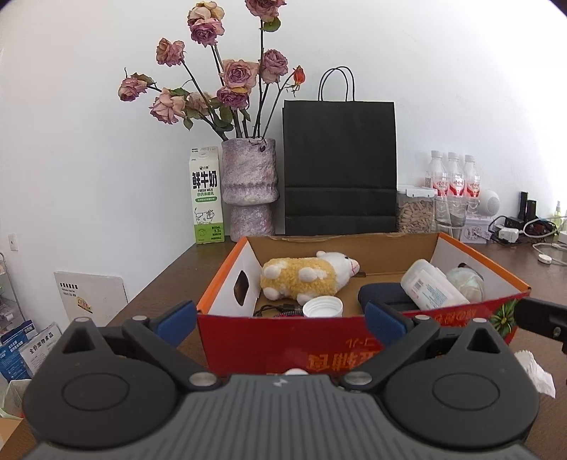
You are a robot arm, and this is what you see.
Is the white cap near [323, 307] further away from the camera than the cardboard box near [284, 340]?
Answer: Yep
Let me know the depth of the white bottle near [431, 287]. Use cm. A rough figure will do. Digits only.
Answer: 23
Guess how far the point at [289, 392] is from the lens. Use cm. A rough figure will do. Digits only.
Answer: 5
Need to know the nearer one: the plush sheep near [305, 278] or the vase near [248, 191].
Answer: plush sheep
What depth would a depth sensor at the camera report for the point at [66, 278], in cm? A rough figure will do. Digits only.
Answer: 82
